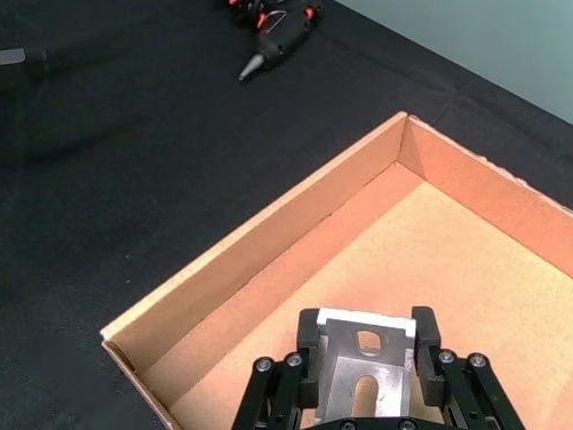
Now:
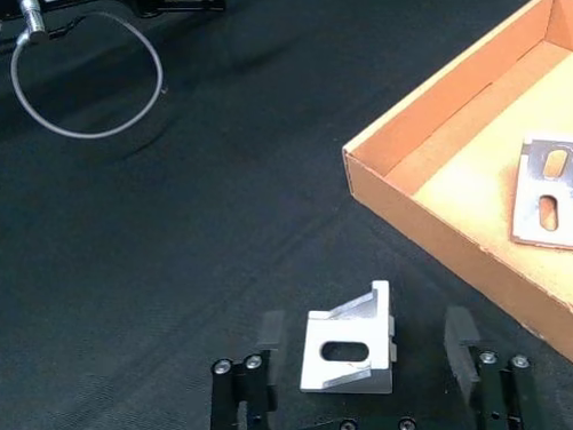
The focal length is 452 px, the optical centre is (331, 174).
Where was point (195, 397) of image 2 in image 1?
out of view
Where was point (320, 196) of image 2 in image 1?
[87, 370]
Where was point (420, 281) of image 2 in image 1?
out of view
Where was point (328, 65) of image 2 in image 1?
[149, 168]
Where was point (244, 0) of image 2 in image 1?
[70, 63]
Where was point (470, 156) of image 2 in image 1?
[287, 318]
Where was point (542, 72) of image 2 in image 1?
[388, 204]
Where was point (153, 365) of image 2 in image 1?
out of view
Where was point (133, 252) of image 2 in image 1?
out of view
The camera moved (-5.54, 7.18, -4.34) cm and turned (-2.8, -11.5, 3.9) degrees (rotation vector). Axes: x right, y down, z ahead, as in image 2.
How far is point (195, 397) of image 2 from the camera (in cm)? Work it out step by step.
In image 1: out of view, so can't triangulate
Depth ≈ 20.3 cm
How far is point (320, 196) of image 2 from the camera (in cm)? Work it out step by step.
In image 1: (87, 370)
Lens distortion: small
Without the rotation = (87, 370) rotated by (2.8, 11.5, -3.9) degrees = (209, 342)
Parallax in y = 342 − 196 = 146 px
Pixels from centre = 342 − 174 = 168 px
Depth = (focal length × move down − pixels from centre × move ahead) / parallax = (452 × 7.18 − 168 × (-4.34)) / 146 = (3245.36 − (-729.12)) / 146 = 3974.48 / 146 = 27.2 cm
